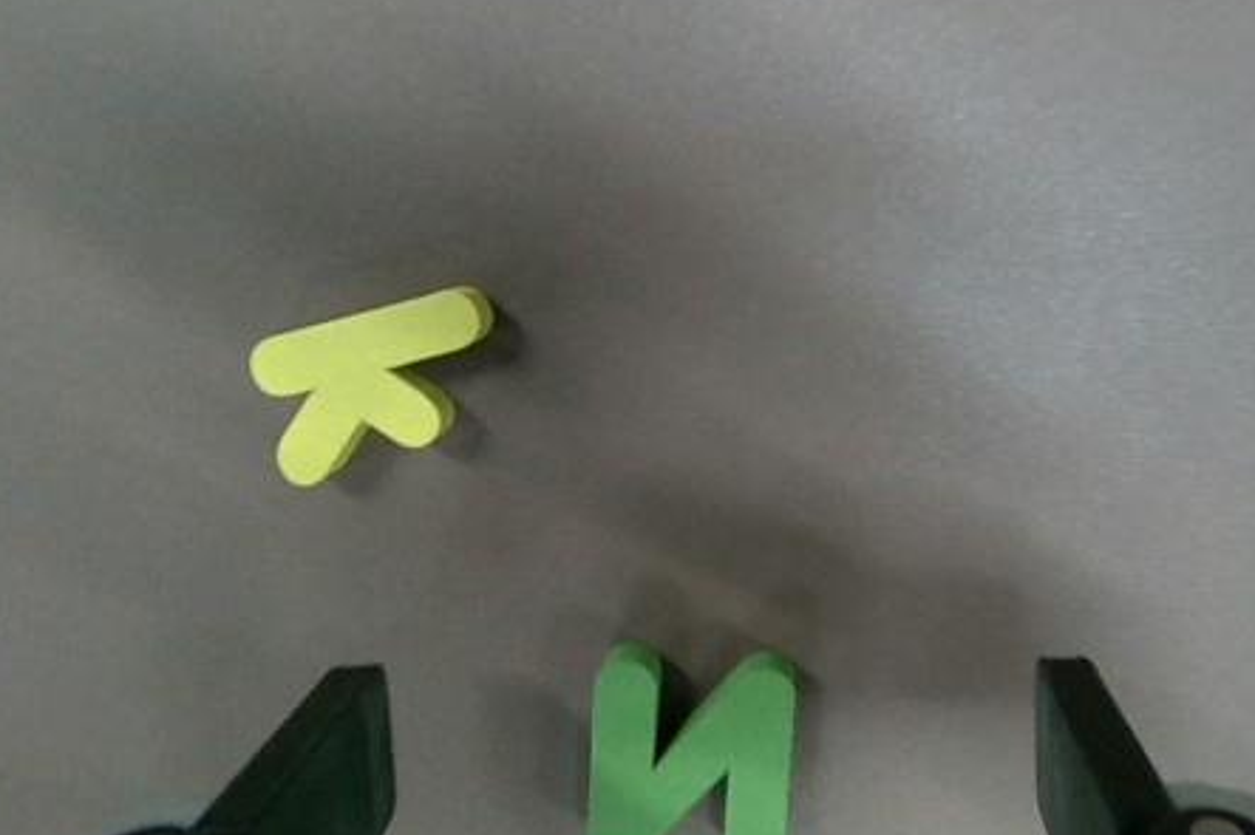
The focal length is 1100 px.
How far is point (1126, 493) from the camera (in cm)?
16.4
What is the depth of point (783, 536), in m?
0.164
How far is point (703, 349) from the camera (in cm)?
16.2
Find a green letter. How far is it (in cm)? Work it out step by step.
Location: (740, 731)
Edges: (593, 752), (788, 763)
Size in the image = sqrt((788 - 593)^2 + (763 - 752)^2) = 195 px
True size: about 2.8 cm
Depth = focal length * true size / size in the image = 1100 * 2.8 / 195 = 15.8 cm
